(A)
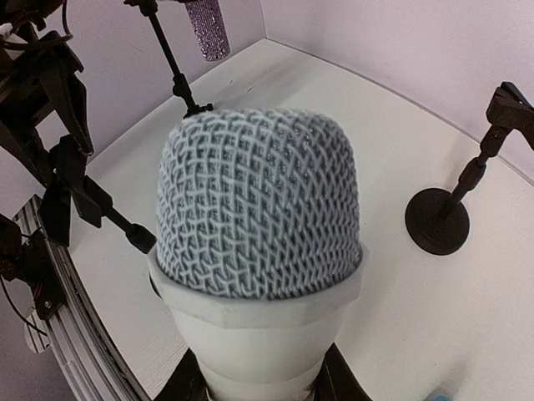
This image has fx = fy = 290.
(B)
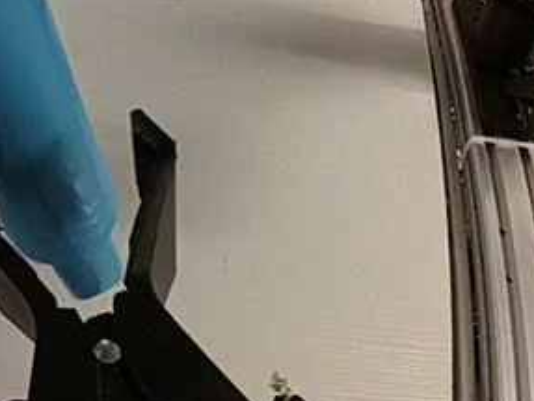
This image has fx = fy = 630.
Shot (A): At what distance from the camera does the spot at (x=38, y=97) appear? 7.1 in.
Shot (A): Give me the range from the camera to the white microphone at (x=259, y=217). 2.0 in.
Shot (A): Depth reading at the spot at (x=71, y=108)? 7.0 in.
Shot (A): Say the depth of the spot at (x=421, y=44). 17.0 in.
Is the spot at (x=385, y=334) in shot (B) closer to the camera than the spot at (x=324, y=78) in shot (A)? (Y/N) Y.
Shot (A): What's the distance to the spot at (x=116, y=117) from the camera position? 23.0 in.
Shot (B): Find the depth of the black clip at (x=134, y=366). 3.5 in.
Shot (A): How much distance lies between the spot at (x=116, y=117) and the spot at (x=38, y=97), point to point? 17.4 in.
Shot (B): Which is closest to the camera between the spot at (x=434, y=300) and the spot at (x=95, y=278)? The spot at (x=95, y=278).
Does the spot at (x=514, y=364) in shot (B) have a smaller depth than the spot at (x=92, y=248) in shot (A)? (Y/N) Y.
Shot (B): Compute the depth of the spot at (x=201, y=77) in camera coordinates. 20.1 in.
